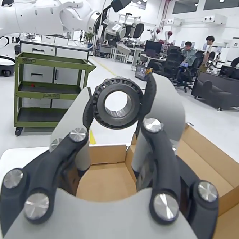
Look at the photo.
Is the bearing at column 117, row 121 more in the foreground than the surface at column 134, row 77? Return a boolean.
True
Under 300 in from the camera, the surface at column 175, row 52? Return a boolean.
True
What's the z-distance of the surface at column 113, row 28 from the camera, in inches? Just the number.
18.3
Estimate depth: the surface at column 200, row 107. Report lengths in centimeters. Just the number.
315.0
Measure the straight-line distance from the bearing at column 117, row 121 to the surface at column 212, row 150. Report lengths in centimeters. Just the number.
56.1
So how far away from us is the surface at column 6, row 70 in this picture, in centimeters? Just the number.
270.9
